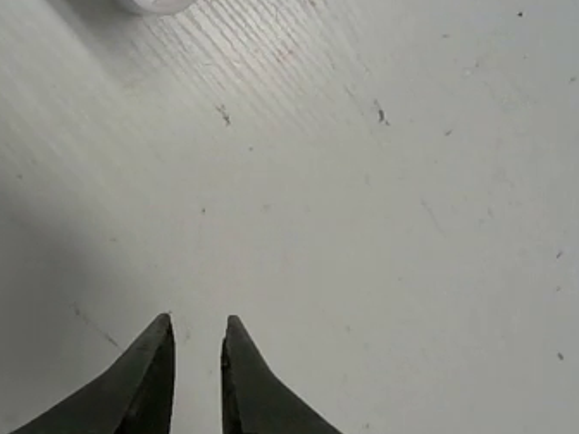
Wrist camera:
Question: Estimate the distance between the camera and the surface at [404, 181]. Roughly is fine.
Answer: Around 279 mm.

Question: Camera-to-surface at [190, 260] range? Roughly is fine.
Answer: Around 261 mm.

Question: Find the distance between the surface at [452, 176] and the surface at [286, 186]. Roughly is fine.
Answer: Around 70 mm.

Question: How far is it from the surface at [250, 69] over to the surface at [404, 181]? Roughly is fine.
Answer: Around 78 mm.

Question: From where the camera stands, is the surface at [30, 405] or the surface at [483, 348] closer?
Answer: The surface at [30, 405].

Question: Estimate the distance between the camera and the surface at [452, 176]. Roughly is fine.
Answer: Around 285 mm.

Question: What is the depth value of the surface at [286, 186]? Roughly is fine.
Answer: Around 266 mm.

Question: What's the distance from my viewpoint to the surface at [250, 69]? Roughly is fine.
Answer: Around 250 mm.

